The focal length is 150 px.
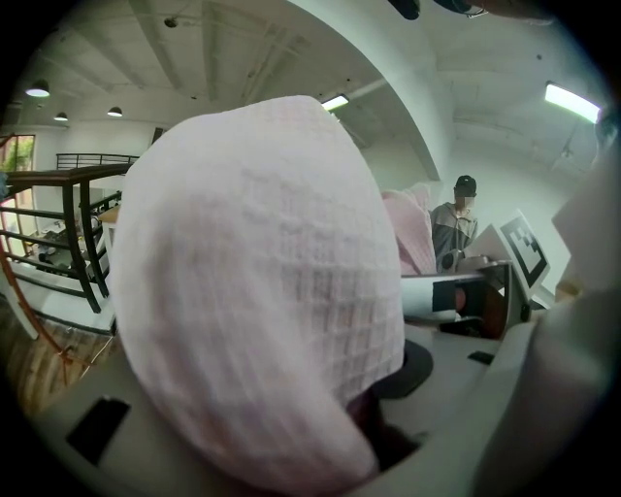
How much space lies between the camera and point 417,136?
3.689 feet

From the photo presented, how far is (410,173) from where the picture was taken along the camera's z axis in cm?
238.2

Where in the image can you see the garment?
[257,290]

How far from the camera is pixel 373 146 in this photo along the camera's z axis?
300.1 centimetres

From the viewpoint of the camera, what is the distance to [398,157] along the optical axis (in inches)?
100.86

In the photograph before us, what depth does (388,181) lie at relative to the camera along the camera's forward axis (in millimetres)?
2753
